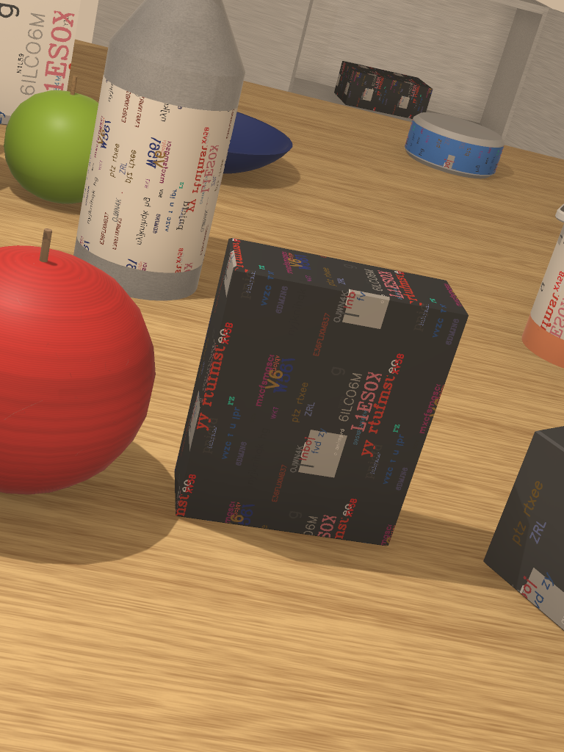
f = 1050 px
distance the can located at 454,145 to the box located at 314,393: 620 mm
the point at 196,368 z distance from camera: 459 mm
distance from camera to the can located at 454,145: 908 mm
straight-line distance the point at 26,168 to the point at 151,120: 131 mm
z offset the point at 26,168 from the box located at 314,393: 238 mm
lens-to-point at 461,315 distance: 331 mm
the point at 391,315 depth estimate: 329 mm
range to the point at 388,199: 793 mm
